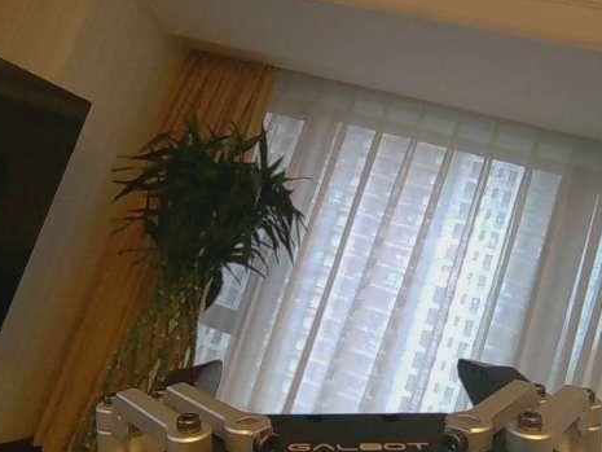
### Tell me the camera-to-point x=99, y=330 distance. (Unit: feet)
8.5 ft

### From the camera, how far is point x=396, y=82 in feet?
7.8 ft

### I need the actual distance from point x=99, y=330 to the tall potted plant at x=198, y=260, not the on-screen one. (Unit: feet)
3.3 ft

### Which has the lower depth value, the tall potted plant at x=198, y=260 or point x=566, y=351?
The tall potted plant at x=198, y=260

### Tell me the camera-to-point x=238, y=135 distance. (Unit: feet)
6.3 ft

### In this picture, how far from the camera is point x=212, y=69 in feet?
9.3 ft

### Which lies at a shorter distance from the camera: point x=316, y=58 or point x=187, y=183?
Point x=187, y=183

